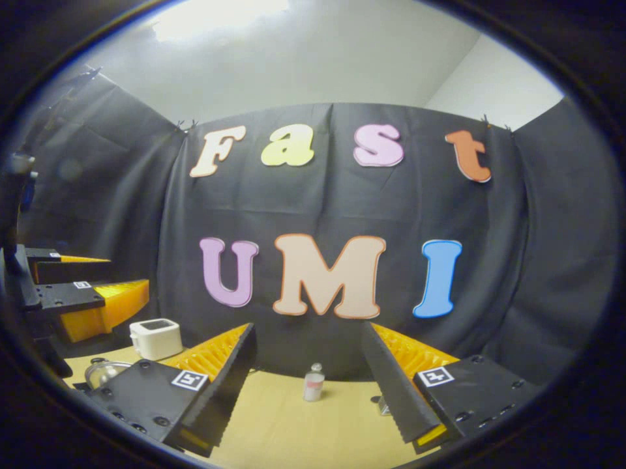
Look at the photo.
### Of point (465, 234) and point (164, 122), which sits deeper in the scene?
point (164, 122)

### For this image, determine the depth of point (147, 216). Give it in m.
0.800

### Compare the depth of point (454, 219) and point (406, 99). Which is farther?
point (406, 99)

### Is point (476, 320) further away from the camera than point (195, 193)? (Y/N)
N

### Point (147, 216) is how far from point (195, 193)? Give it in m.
0.318

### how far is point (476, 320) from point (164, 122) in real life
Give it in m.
1.983

